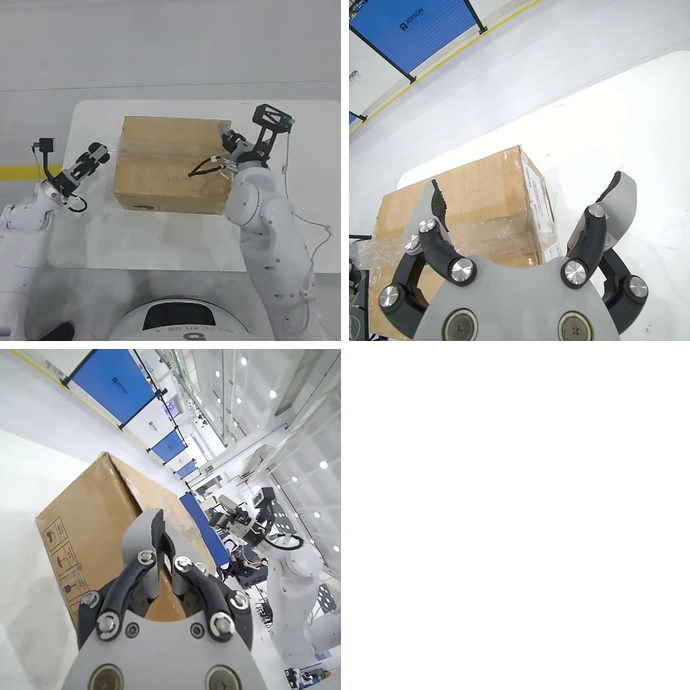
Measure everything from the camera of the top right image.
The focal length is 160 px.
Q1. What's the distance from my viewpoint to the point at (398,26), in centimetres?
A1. The point at (398,26) sits about 186 centimetres away.

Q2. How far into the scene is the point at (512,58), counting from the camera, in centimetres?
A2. Somewhere near 165 centimetres.

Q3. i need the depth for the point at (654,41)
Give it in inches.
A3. Depth: 41 inches.

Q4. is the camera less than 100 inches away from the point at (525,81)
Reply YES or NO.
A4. YES

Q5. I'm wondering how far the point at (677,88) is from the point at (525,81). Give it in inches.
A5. It's about 54 inches.

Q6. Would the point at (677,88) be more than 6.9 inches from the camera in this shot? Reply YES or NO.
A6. YES

